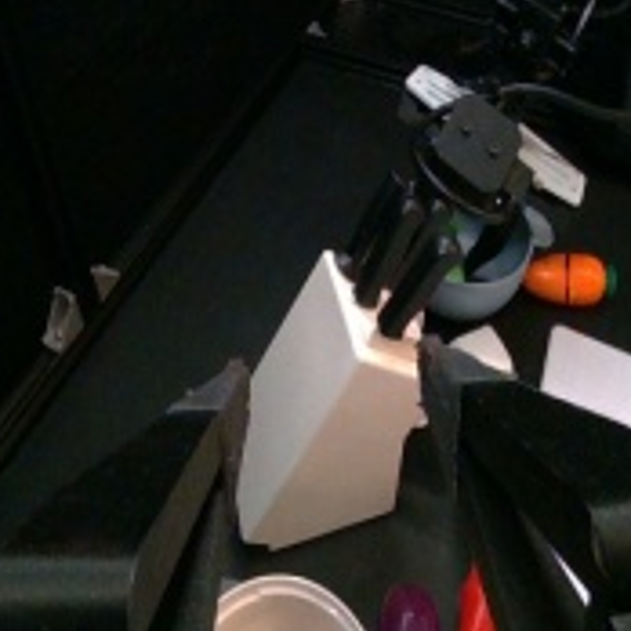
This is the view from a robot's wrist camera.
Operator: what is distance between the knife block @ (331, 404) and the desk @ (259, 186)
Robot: 32.5 centimetres
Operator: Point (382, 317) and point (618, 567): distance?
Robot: 23.1 centimetres
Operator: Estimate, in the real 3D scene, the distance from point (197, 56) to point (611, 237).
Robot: 43.9 centimetres
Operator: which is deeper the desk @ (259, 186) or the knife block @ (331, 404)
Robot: The desk
